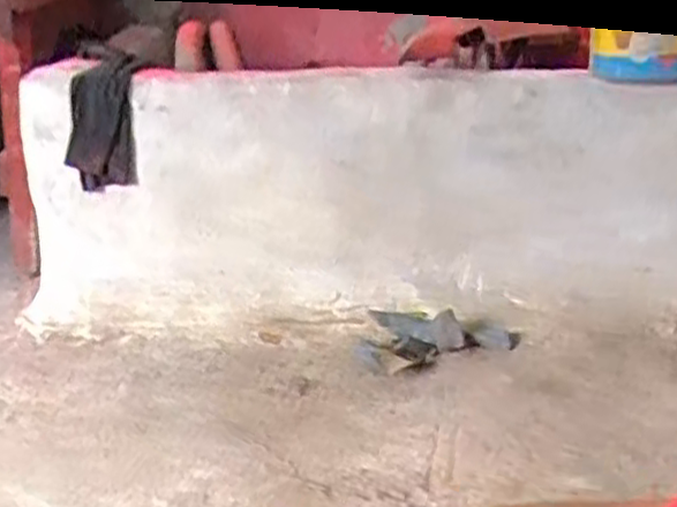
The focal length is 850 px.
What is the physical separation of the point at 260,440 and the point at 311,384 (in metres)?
0.179

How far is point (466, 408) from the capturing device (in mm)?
1324

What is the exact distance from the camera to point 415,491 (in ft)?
3.728

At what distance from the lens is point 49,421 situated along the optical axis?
1.316m

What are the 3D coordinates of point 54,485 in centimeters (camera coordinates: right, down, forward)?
(-38.8, 31.8, 115.5)

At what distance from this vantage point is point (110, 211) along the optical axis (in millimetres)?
1545

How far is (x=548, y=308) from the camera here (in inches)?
61.85

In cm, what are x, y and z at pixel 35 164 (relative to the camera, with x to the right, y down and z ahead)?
(-54.7, -16.1, 152.1)

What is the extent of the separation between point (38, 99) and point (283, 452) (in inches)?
29.12

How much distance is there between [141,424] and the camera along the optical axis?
1.307 metres

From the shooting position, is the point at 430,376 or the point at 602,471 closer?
the point at 602,471

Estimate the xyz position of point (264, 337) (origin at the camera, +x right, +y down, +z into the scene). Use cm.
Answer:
(-13.6, 15.4, 157.0)

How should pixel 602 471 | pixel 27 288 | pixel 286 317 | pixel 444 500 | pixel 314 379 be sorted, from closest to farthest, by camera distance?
pixel 444 500 < pixel 602 471 < pixel 314 379 < pixel 286 317 < pixel 27 288

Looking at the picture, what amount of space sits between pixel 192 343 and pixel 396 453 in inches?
18.84

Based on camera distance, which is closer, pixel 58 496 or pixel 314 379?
pixel 58 496

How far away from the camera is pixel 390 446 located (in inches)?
48.91

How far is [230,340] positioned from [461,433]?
49.5cm

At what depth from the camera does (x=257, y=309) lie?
62.40 inches

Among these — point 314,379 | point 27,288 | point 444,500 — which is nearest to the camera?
point 444,500

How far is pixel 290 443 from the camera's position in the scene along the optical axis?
1.237 metres

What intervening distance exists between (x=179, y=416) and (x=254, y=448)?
17.1 centimetres

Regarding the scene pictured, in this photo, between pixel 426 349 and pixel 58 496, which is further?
pixel 426 349

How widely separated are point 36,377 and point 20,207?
1.336 feet
